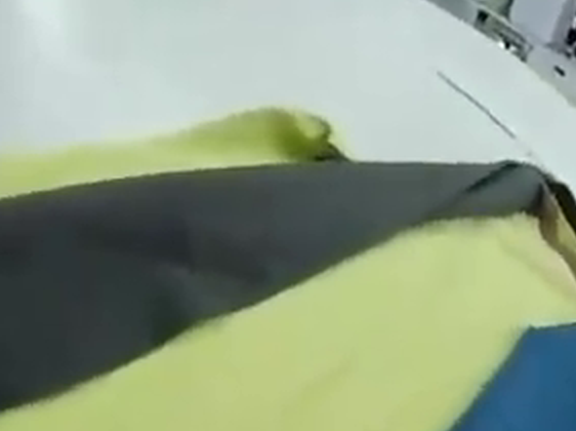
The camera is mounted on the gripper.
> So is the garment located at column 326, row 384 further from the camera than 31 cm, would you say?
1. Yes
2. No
2. No
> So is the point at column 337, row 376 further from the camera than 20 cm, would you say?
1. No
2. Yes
1. No
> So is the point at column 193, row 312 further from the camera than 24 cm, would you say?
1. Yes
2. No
2. No
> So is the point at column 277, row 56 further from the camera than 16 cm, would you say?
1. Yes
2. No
1. Yes
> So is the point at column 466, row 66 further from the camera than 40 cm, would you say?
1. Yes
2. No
1. Yes
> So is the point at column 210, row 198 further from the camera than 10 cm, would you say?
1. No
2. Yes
2. Yes
